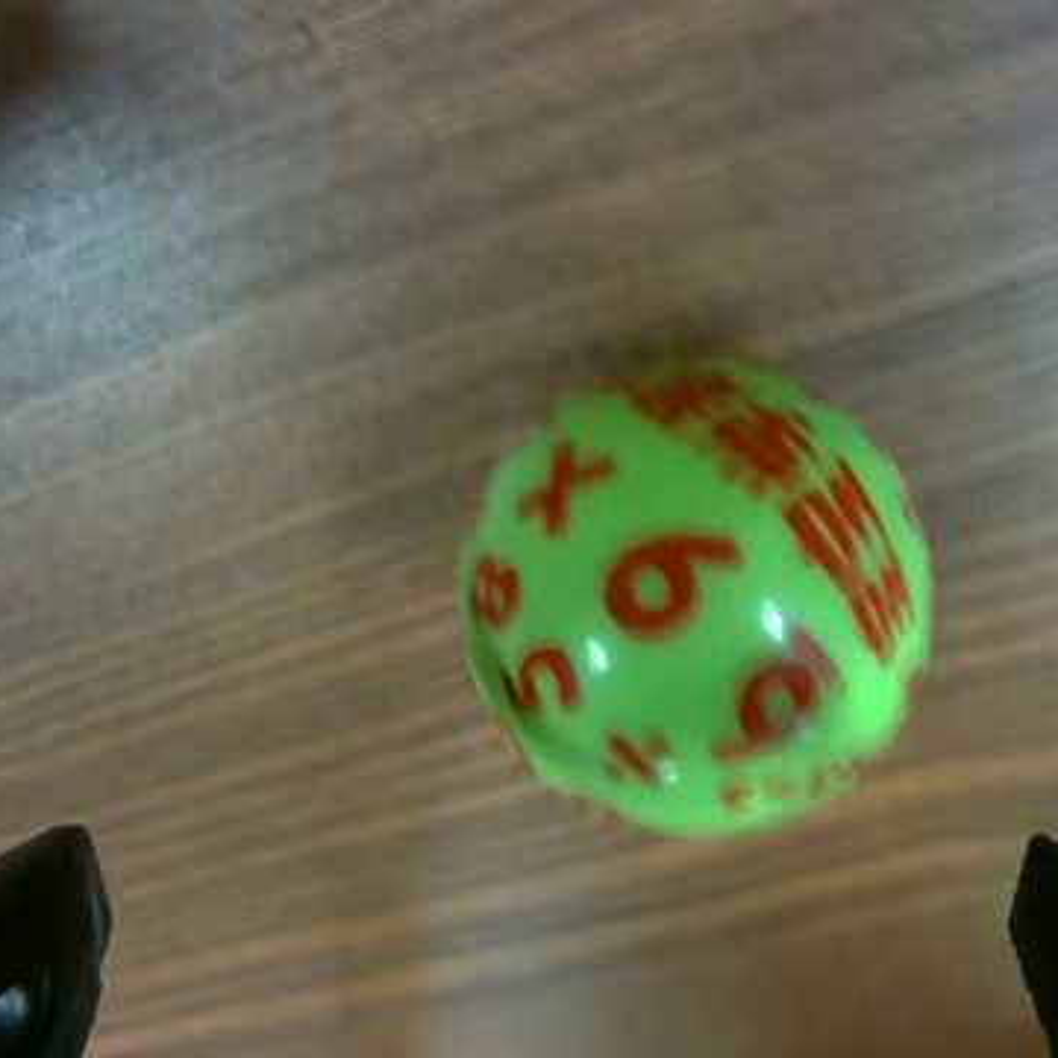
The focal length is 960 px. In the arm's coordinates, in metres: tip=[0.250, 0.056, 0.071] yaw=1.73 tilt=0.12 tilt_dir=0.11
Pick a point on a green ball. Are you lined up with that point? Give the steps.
Green ball: pixel (700, 571)
Where the gripper would land: (585, 740)
Gap right in the image ≈ 0.012 m
Gap up in the image ≈ 0.020 m
Image right, in the arm's axes = (cos(yaw), sin(yaw)) = (cos(1.73), sin(1.73)) = (-0.159, 0.987)
Image up, in the arm's axes = (-sin(yaw), cos(yaw)) = (-0.987, -0.159)
Move = gap right × image right + gap up × image up = 0.012 × (-0.159, 0.987) + 0.020 × (-0.987, -0.159) = (-0.022, 0.009) m
Target = tip + move = (0.250, 0.056) + (-0.022, 0.009) = (0.228, 0.065) m
Distance to move = √((-0.022)² + 0.009²) = 0.024 m
Lined up (within 0.02 m)? 0.024 ≥ 0.02, so no
